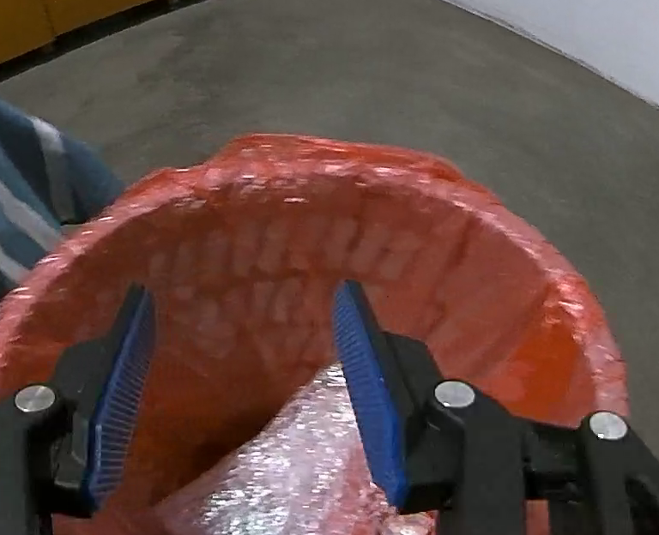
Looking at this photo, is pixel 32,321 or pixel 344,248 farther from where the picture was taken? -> pixel 344,248
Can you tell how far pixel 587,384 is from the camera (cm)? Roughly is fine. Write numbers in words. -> twenty centimetres
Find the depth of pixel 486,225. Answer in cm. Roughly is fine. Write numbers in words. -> twenty-six centimetres
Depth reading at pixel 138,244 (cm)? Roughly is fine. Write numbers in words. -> twenty-eight centimetres
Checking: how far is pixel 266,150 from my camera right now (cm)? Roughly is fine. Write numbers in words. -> thirty centimetres
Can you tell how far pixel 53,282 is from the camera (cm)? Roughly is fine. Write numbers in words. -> twenty-five centimetres
